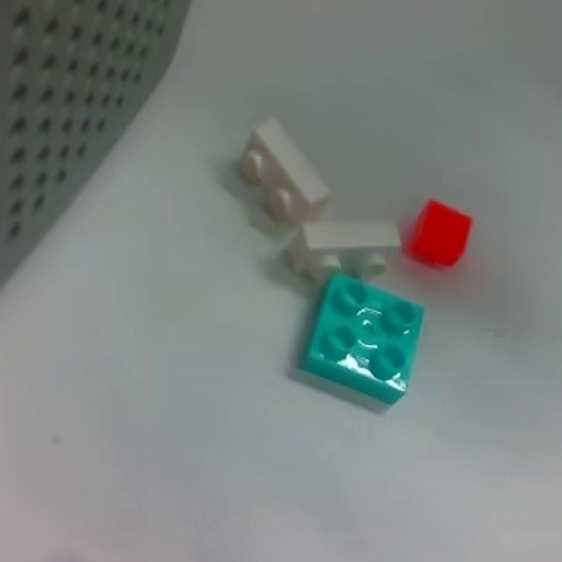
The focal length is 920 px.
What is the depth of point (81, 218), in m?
0.277
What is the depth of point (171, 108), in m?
0.304
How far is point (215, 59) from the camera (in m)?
0.319
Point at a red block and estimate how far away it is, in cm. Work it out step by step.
Location: (440, 238)
Opposite edges: (430, 263), (451, 210)
Span in the image = √((451 - 430)² + (263 - 210)²) = 57 px
Real span ≈ 1.9 cm
Depth = focal length · real span / span in the image = 920 · 1.9 / 57 = 30.7 cm
